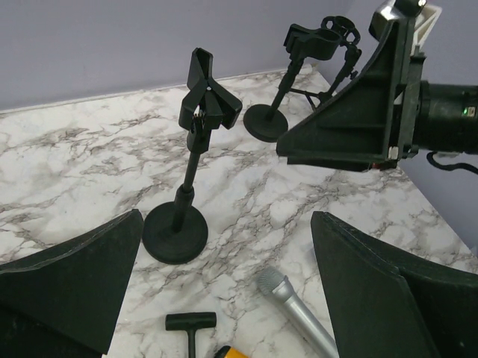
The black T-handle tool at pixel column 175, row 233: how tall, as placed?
Approximately 0.319 meters.
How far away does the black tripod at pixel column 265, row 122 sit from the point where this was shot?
Approximately 0.682 meters.
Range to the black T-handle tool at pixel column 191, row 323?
Approximately 0.412 meters.
